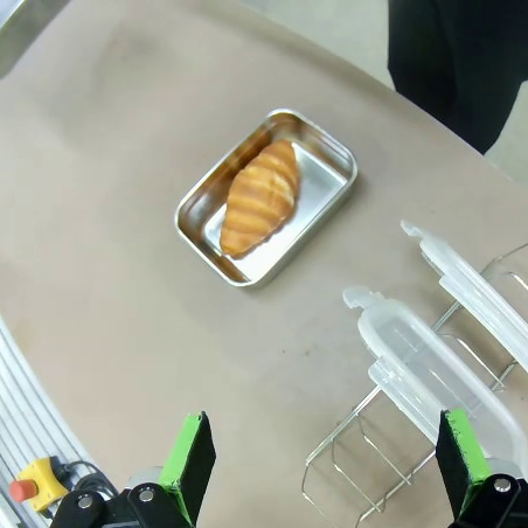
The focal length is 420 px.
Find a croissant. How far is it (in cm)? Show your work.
Position in the image: (263, 195)
Endpoints: (221, 234), (297, 165)
Size in pixels = sqrt((297 - 221)^2 + (234 - 165)^2) = 103 px
Actual size: about 11.5 cm
Distance = focal length * actual size / size in pixels = 420 * 11.5 / 103 = 46.9 cm
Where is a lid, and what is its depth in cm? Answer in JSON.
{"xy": [463, 280], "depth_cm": 28.1}
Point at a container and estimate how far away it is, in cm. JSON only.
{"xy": [327, 164], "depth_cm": 47.2}
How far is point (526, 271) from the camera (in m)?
0.42
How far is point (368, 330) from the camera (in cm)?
29.9
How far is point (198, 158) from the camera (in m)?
0.51
